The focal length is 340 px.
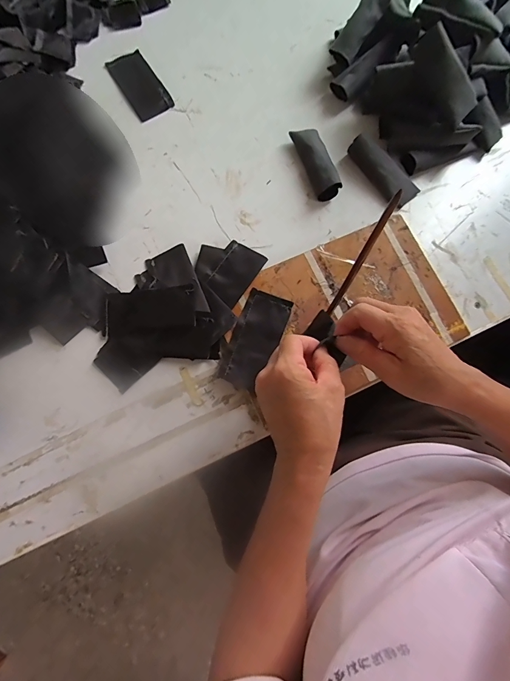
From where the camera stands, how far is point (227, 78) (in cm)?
50.7

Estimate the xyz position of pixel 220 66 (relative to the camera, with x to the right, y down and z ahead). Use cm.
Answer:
(-5.1, -40.8, 51.2)

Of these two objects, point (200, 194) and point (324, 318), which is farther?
point (200, 194)

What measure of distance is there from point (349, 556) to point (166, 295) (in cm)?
33.2

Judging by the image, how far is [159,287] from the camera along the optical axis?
42.4 cm

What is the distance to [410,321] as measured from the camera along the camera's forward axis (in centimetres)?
27.2

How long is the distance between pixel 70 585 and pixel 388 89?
142.8 centimetres

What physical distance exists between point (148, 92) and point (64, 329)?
1.191 ft

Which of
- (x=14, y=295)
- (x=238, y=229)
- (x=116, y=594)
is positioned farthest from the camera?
(x=116, y=594)

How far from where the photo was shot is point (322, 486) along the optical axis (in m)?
0.263

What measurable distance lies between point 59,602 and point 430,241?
1.367m

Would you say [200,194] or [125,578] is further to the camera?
[125,578]

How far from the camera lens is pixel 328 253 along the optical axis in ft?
1.422

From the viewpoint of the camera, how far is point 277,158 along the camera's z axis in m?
0.478

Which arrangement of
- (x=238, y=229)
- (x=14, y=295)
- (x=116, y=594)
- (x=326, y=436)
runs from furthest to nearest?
(x=116, y=594) > (x=238, y=229) > (x=14, y=295) > (x=326, y=436)

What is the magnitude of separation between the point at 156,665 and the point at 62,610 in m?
0.332

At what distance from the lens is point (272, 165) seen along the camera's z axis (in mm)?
475

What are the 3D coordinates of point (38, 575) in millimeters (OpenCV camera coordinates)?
(-666, 722, 1057)

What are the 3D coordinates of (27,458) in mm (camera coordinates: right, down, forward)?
(-258, 134, 390)

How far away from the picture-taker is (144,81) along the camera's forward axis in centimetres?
50.0

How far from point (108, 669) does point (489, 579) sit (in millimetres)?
1334

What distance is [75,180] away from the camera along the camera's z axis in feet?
1.412

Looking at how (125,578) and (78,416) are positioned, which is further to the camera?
(125,578)
